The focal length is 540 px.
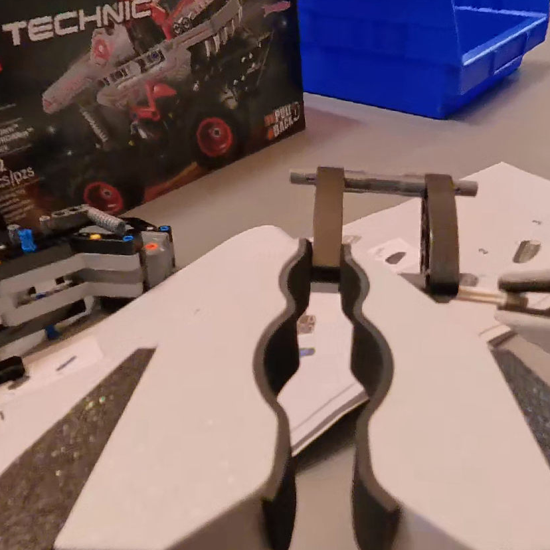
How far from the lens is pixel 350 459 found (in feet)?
0.661

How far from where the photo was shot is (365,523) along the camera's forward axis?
73 mm

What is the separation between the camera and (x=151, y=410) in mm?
85

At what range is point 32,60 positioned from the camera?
30.9 centimetres

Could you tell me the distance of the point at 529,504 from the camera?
0.214 ft

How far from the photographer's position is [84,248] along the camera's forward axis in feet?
0.900
